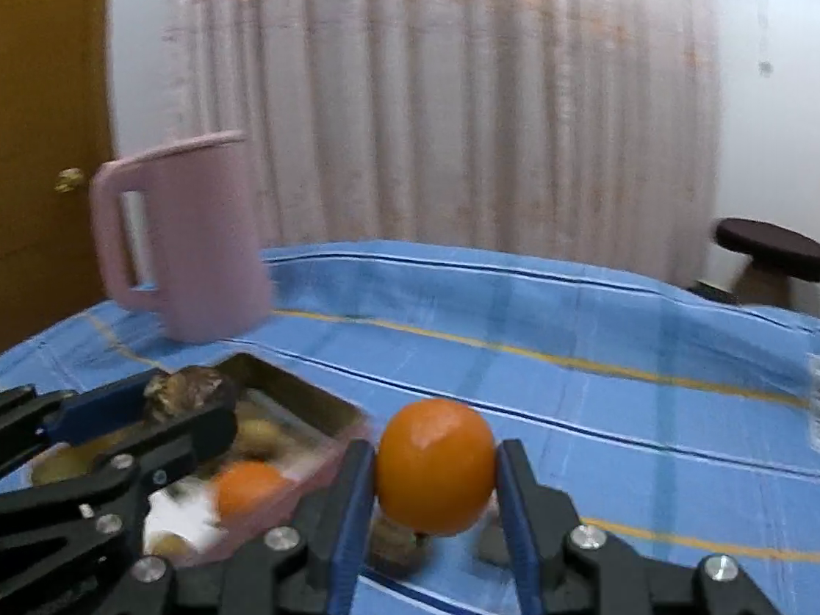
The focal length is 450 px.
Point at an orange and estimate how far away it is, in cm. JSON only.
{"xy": [434, 459], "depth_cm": 11.2}
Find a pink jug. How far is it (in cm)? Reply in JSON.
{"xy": [209, 290], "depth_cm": 43.0}
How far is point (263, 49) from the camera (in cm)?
85.5
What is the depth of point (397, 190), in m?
1.22
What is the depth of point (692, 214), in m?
2.04
